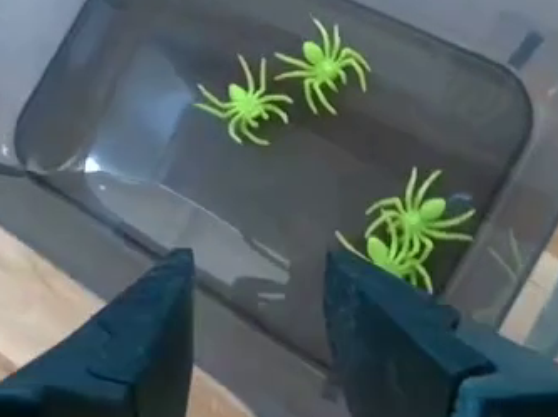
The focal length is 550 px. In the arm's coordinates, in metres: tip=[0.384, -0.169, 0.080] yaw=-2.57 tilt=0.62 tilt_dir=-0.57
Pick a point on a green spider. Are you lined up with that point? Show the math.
Green spider: pixel (414, 213)
Going straight down, the gripper lands at: (314, 277)
Error right in the image ≈ 0.033 m
Error up in the image ≈ 0.020 m
Image right, in the arm's axes = (cos(yaw), sin(yaw)) = (cos(-2.57), sin(-2.57)) = (-0.841, -0.541)
Image up, in the arm's axes = (-sin(yaw), cos(yaw)) = (0.541, -0.841)
Move = error right × image right + error up × image up = 0.033 × (-0.841, -0.541) + 0.020 × (0.541, -0.841) = (-0.017, -0.035) m
Goal = tip + move = (0.384, -0.169) + (-0.017, -0.035) = (0.367, -0.204) m
Distance to move = √((-0.017)² + (-0.035)²) = 0.039 m
Lined up (within 0.02 m)? 0.039 ≥ 0.02, so no
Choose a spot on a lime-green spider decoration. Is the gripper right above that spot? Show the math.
Lime-green spider decoration: pixel (250, 108)
Going straight down, the gripper lands at: (314, 277)
Error right in the image ≈ -0.021 m
Error up in the image ≈ 0.061 m
Image right, in the arm's axes = (cos(yaw), sin(yaw)) = (cos(-2.57), sin(-2.57)) = (-0.841, -0.541)
Image up, in the arm's axes = (-sin(yaw), cos(yaw)) = (0.541, -0.841)
Move = error right × image right + error up × image up = -0.021 × (-0.841, -0.541) + 0.061 × (0.541, -0.841) = (0.051, -0.040) m
Goal = tip + move = (0.384, -0.169) + (0.051, -0.040) = (0.435, -0.209) m
Distance to move = √(0.051² + (-0.040)²) = 0.065 m
Lined up (within 0.02 m)? 0.065 ≥ 0.02, so no
